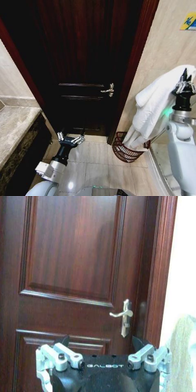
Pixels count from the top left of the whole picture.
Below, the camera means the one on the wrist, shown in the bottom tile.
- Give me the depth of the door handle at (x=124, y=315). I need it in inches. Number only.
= 26.5
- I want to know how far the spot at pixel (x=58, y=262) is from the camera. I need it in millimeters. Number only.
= 626
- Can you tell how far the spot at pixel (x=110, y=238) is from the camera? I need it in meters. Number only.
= 0.669
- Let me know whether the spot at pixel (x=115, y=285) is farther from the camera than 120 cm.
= No
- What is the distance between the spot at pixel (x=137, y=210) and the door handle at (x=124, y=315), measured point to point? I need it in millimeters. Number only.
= 409
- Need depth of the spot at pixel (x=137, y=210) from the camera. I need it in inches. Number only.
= 27.0
